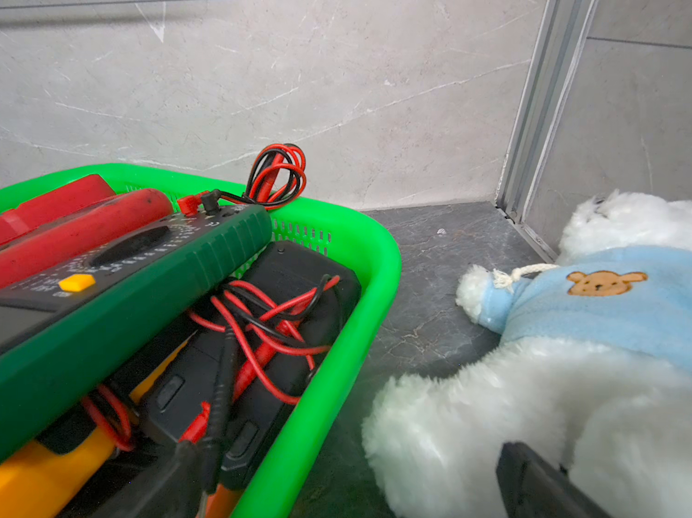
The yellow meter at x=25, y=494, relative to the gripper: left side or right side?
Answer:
left
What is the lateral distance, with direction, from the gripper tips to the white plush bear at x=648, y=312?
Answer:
right 6.0 in
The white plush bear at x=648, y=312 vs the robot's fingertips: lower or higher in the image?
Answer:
higher
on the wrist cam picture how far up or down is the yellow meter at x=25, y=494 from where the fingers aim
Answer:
down 1.1 in
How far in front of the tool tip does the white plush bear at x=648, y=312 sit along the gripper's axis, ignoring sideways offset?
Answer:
around 3.0 in
